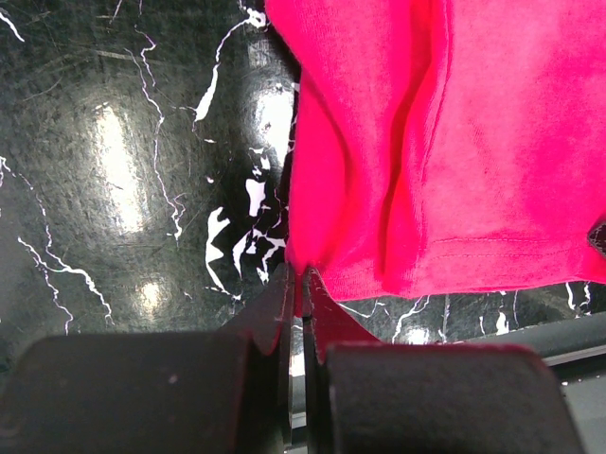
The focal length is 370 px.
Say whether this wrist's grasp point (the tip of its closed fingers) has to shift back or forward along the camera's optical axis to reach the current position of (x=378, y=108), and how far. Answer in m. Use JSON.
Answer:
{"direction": "back", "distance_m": 0.026}

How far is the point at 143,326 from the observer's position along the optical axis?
0.488ft

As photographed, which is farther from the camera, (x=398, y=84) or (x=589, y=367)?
(x=398, y=84)

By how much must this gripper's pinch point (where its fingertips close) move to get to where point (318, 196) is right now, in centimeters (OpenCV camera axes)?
(0.7, -3.2, -1.5)

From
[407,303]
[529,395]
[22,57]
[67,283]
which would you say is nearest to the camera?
[529,395]

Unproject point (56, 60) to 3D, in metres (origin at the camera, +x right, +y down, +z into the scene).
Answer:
(-0.078, -0.053, 0.114)

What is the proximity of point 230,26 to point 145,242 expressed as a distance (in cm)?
8.2

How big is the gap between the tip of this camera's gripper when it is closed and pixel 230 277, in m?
0.03

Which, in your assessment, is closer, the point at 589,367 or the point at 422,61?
the point at 589,367

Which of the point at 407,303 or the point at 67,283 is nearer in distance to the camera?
the point at 67,283

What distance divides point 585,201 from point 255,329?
155 millimetres

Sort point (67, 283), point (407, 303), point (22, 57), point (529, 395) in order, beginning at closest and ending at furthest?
point (529, 395) → point (22, 57) → point (67, 283) → point (407, 303)

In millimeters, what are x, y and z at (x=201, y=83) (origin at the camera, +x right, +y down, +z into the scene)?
(-35, -50, 125)

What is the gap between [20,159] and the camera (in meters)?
0.12

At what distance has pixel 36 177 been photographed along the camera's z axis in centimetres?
12.4

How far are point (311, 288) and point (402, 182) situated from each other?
5.0 cm

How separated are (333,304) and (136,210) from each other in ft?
0.27

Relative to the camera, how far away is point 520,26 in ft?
0.40

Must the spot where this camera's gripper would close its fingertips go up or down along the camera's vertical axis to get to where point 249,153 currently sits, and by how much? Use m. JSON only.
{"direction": "up", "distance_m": 0.048}

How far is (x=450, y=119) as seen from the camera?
0.424ft

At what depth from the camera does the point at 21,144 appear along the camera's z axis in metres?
0.12

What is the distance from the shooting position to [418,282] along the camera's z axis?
0.14 metres

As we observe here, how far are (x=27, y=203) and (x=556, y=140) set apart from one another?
197mm

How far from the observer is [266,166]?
139 mm

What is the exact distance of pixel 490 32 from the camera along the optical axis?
0.12 m

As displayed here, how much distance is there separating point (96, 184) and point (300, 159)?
7.2 centimetres

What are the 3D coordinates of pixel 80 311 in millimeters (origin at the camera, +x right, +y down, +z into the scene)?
(-86, 31, 141)
